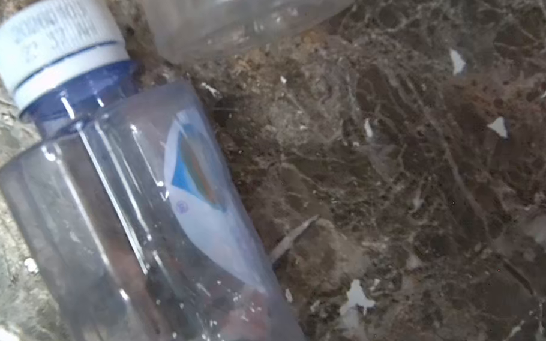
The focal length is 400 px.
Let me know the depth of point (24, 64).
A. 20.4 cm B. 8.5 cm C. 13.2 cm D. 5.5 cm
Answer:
B
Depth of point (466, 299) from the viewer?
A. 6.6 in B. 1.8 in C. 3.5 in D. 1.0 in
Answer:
A
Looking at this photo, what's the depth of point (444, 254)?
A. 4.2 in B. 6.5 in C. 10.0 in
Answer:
B
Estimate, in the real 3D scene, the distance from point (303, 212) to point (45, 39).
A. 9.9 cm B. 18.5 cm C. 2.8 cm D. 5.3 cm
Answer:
A
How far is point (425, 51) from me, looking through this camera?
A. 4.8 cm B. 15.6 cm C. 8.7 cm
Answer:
B
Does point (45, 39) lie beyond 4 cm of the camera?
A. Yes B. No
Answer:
A
